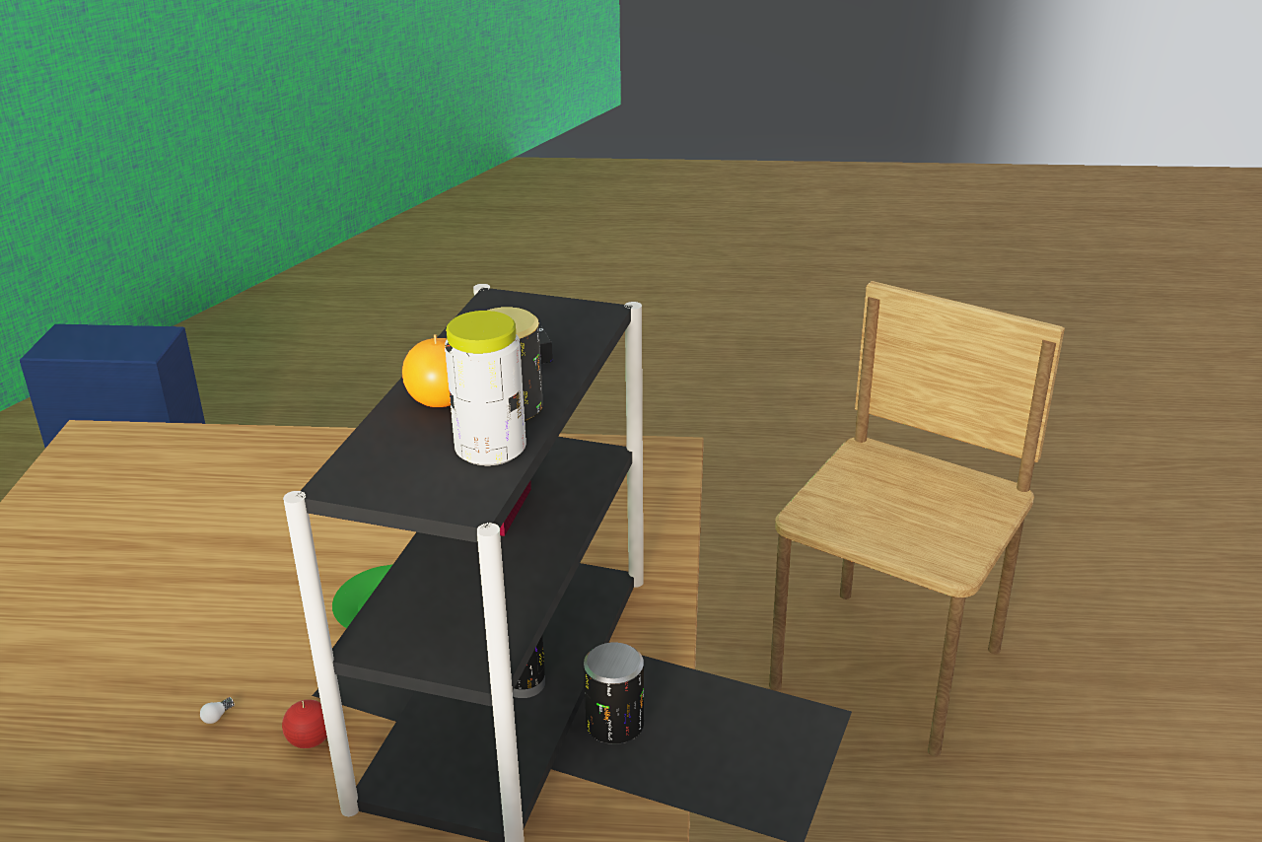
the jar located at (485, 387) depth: 1.3 m.
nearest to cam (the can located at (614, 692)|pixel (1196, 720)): The can located at (614, 692).
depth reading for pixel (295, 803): 1.5 m.
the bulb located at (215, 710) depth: 1.6 m.
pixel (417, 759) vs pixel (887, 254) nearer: Pixel (417, 759).
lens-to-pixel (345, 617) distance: 1.8 m.
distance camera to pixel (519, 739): 1.6 m.
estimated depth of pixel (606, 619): 1.8 m.
